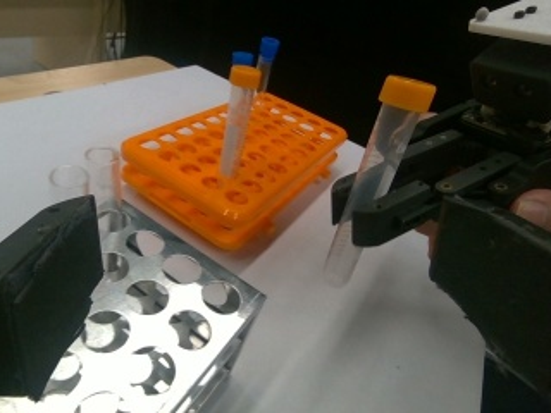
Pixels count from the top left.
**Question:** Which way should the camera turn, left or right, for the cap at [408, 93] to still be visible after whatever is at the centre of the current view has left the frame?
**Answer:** right

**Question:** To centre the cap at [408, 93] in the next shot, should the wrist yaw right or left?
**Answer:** right

